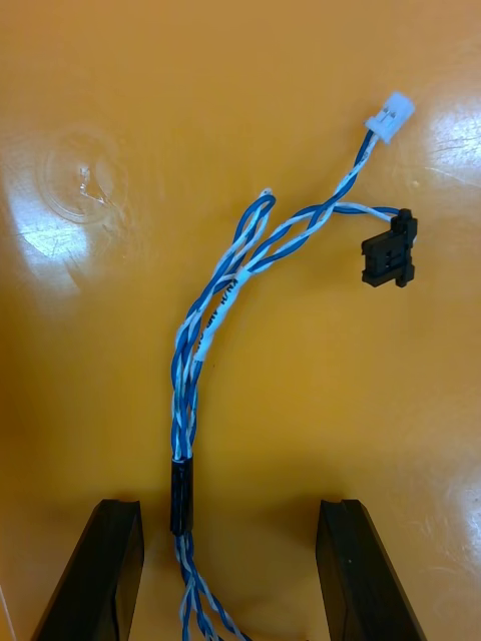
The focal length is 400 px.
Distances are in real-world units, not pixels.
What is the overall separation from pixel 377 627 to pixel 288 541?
0.038 m

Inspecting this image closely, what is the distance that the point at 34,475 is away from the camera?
0.103 m

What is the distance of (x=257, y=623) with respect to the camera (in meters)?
0.109

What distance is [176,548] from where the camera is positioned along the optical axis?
0.100 m

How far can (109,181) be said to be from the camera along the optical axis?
0.290 feet

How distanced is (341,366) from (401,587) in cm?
4.6

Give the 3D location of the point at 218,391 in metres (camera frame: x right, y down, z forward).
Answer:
(-0.003, 0.017, 0.096)

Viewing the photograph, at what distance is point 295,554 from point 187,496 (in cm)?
3.4

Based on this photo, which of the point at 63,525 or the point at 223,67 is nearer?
the point at 223,67

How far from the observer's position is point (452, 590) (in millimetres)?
104

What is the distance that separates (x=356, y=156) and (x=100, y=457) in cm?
9.4

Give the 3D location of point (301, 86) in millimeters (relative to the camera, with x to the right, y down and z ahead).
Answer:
(15, -49, 82)

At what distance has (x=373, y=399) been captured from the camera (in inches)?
3.73

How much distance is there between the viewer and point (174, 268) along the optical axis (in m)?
0.091

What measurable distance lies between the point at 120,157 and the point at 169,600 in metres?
0.117

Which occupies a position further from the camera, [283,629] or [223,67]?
[283,629]

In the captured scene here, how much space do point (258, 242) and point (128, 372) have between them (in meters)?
0.044

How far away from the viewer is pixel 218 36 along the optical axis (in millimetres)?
81

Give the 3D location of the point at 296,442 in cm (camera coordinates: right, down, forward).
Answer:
(1.6, 3.0, 9.8)

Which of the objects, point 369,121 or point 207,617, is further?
point 207,617

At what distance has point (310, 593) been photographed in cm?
10.7
